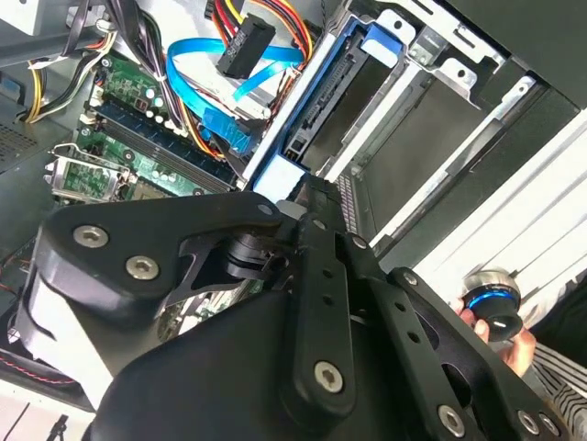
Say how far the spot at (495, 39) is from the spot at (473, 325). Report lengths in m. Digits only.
0.337
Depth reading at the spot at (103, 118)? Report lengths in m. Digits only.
0.323
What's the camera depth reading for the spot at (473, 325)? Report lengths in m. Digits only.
0.394
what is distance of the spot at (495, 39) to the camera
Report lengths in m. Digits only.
0.139
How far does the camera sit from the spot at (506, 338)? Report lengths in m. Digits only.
0.392
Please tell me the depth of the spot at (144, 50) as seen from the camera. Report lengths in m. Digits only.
0.244
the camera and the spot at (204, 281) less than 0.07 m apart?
no
